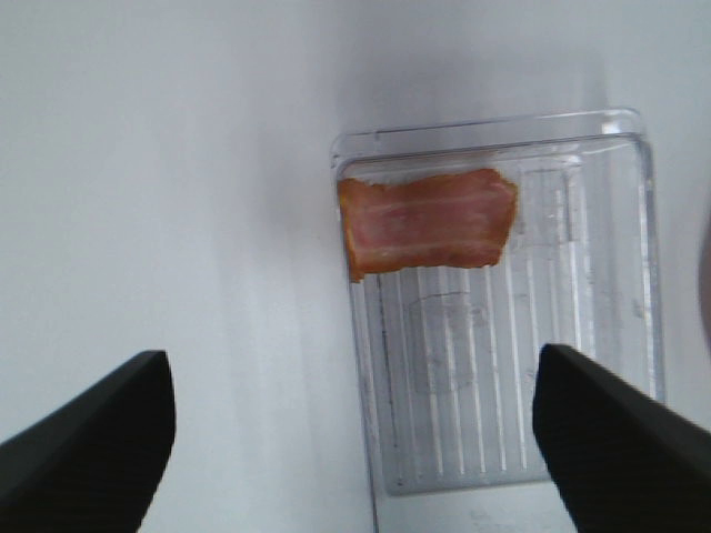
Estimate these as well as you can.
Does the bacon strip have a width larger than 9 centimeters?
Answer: no
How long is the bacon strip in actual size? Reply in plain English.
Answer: About 8.6 centimeters.
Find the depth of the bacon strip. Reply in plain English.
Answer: About 27.3 centimeters from the camera.
